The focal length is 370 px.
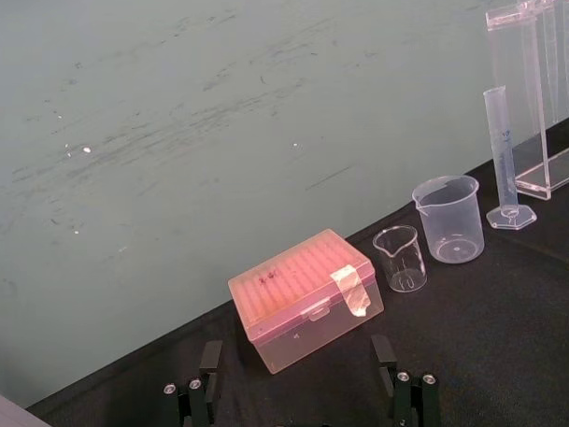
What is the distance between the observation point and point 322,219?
2.371 feet

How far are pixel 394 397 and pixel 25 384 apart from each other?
0.79 metres

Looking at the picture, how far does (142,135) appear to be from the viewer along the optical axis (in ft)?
1.93

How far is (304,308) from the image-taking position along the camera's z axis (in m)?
0.31

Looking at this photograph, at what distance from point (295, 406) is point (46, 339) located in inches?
22.64

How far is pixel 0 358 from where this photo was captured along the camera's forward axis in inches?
25.40

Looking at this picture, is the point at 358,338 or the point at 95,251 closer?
the point at 358,338

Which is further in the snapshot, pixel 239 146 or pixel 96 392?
pixel 239 146

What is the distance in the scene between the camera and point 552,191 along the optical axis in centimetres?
35.6

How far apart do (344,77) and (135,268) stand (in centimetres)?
49.9

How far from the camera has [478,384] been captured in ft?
0.76

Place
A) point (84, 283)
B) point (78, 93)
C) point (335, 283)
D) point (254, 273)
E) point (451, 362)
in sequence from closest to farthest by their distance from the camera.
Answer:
point (451, 362) → point (335, 283) → point (254, 273) → point (78, 93) → point (84, 283)

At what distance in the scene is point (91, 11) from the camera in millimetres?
521

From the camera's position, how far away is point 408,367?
0.27m

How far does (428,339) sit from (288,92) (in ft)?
1.55

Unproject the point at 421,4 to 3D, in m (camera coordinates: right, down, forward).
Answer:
(0.242, -0.370, 0.646)

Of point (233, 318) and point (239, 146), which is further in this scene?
point (239, 146)

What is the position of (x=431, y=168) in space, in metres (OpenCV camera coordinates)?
(0.302, -0.093, 0.762)

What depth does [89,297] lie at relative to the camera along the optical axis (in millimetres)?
650

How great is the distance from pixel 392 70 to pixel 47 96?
56.9 centimetres

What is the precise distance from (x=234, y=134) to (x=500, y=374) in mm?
510

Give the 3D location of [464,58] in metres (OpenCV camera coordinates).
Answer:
(0.347, -0.299, 0.706)

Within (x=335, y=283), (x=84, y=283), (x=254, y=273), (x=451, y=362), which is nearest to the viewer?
(x=451, y=362)
